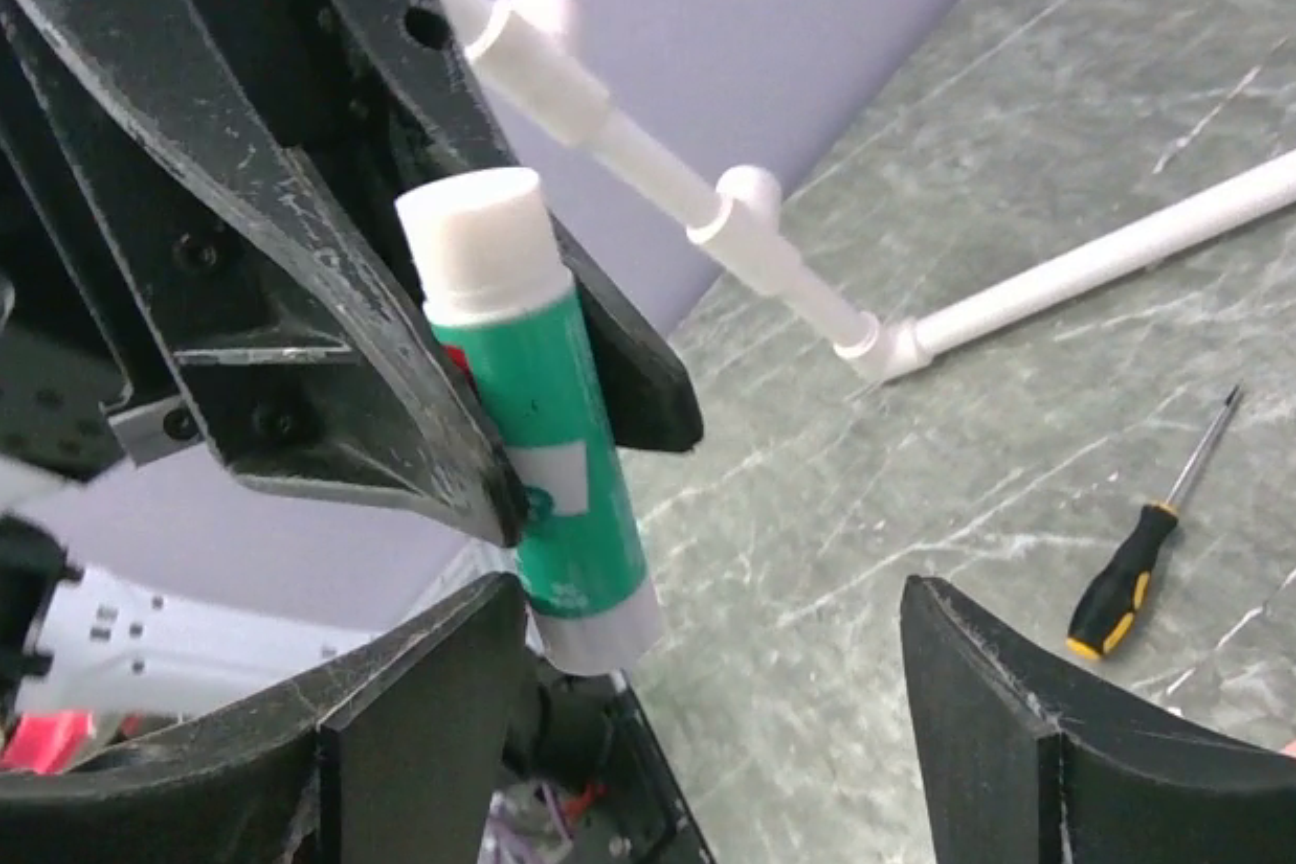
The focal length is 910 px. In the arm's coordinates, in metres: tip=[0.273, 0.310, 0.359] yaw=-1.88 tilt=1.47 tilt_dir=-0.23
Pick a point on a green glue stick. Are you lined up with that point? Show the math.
Green glue stick: at (547, 442)
Going straight down, the gripper lands at: (714, 592)
Offset right in the picture ≈ 0.008 m, after correcting for the viewing angle (in raw pixels, the point is left of the landing spot)
Offset up in the picture ≈ 0.002 m
Picture right, in the arm's axes = (cos(yaw), sin(yaw)) = (cos(-1.88), sin(-1.88)) = (-0.304, -0.953)
Picture up, in the arm's axes = (-sin(yaw), cos(yaw)) = (0.953, -0.304)
Move = offset right × picture right + offset up × picture up = 0.008 × (-0.304, -0.953) + 0.002 × (0.953, -0.304) = (-0.001, -0.008) m
Goal = tip + move = (0.273, 0.310) + (-0.001, -0.008) = (0.272, 0.302) m
Length of the move = √((-0.001)² + (-0.008)²) = 0.008 m
Lined up (within 0.02 m)? 0.008 < 0.02, so yes
